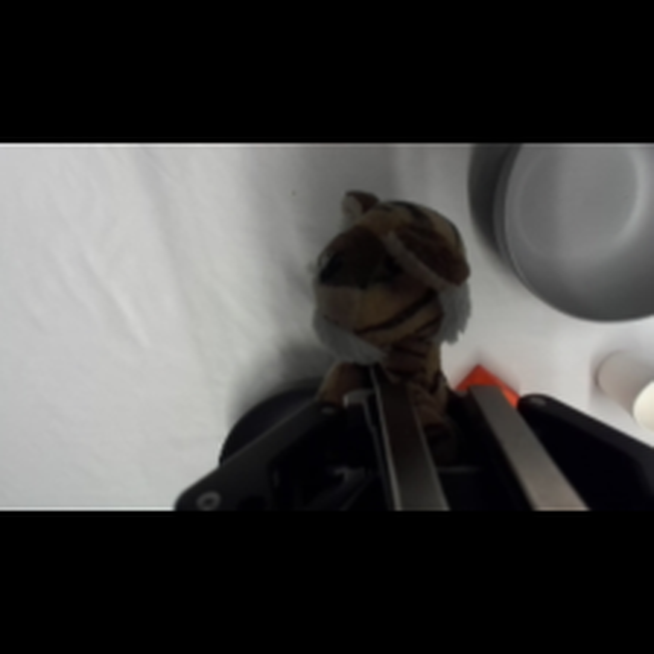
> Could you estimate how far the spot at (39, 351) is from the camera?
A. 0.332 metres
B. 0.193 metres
A
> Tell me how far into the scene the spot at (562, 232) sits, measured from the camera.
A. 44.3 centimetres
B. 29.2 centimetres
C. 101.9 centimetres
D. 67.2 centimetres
B
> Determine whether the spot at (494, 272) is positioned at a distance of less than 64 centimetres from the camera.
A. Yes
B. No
A
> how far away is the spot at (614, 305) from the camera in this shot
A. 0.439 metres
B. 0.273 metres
B
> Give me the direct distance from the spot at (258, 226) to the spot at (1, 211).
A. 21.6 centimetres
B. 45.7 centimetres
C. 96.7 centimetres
A
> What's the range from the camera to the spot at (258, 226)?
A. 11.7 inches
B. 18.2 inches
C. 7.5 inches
A
